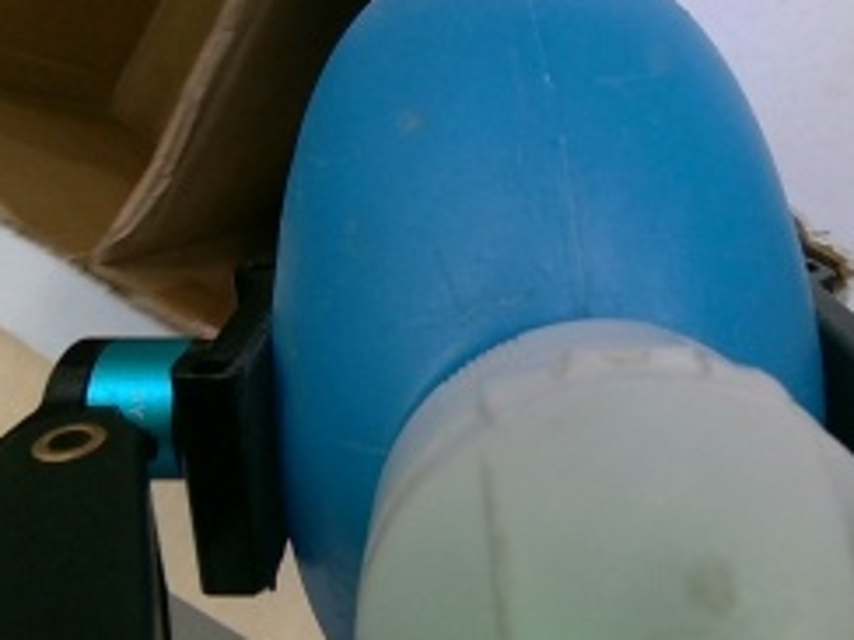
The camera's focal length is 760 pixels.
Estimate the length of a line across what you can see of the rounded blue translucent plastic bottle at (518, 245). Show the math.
Physical span ≈ 6.5 cm
Edge pixels: (279, 371), (753, 122)
Span in pixels = √((753 - 279)² + (371 - 122)²) = 535 px
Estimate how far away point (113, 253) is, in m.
0.17
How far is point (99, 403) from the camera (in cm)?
8.6
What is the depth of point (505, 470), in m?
0.06
